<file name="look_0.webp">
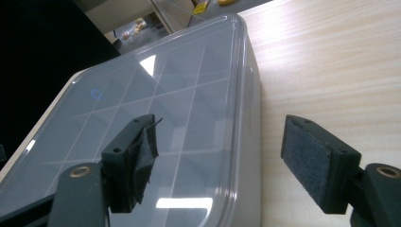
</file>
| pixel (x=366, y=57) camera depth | 21.6 centimeters. |
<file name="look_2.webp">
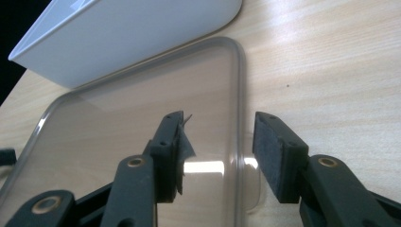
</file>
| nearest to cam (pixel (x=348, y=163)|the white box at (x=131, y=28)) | Pixel (x=348, y=163). |
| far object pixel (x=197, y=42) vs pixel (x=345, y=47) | Pixel (x=197, y=42). |
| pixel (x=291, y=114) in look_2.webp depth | 12.8 centimeters. |
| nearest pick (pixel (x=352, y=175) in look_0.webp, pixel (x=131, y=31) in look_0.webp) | Pixel (x=352, y=175) in look_0.webp. |
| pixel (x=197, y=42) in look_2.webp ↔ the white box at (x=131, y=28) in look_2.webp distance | 6.7 centimeters. |
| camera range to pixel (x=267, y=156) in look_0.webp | 20.8 centimeters. |
